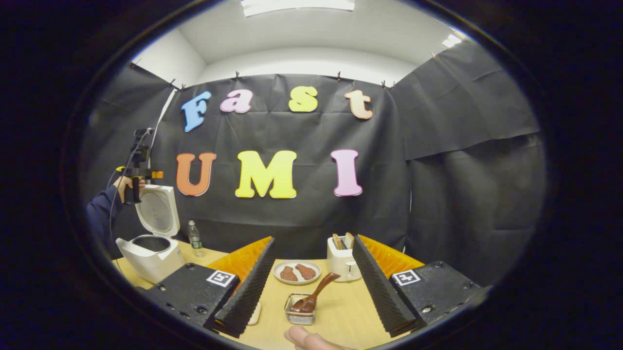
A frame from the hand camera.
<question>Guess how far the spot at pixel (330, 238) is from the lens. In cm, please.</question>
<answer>65.0 cm.</answer>
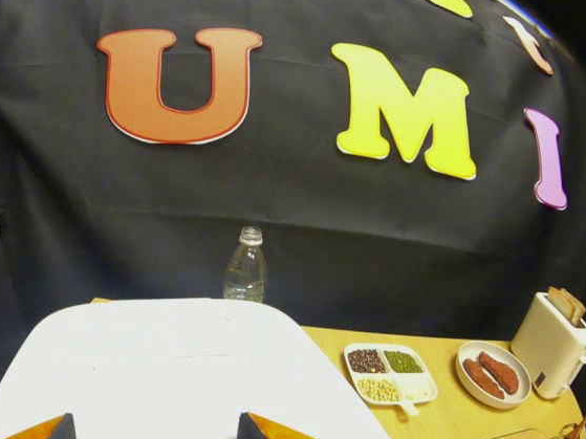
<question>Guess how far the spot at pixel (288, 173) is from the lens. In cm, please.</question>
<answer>62.0 cm.</answer>
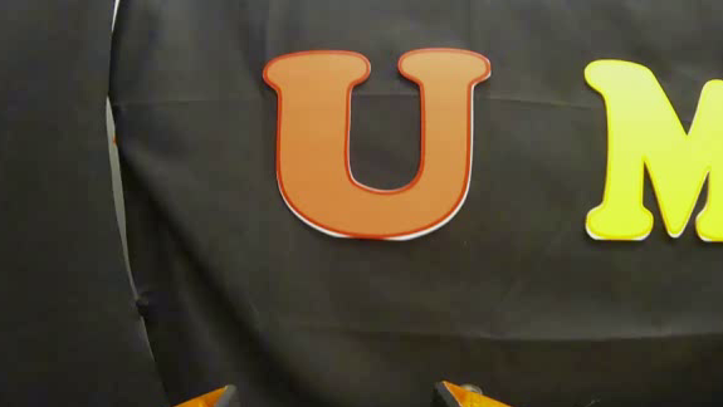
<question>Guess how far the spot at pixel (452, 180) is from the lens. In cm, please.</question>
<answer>50.7 cm.</answer>
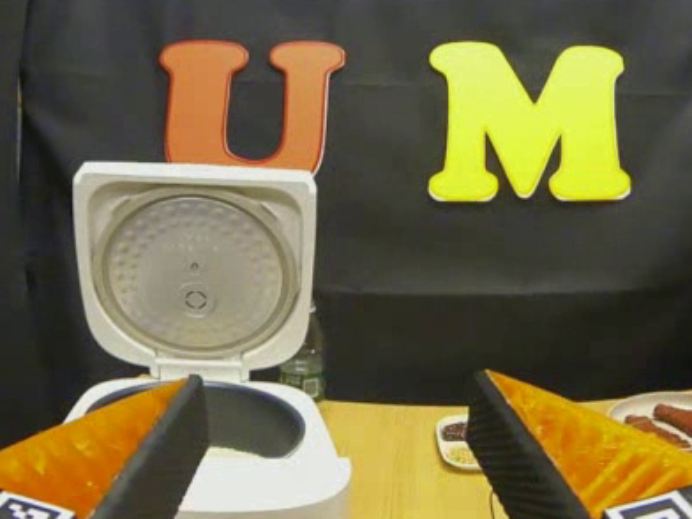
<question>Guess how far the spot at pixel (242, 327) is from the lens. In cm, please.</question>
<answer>55.8 cm.</answer>
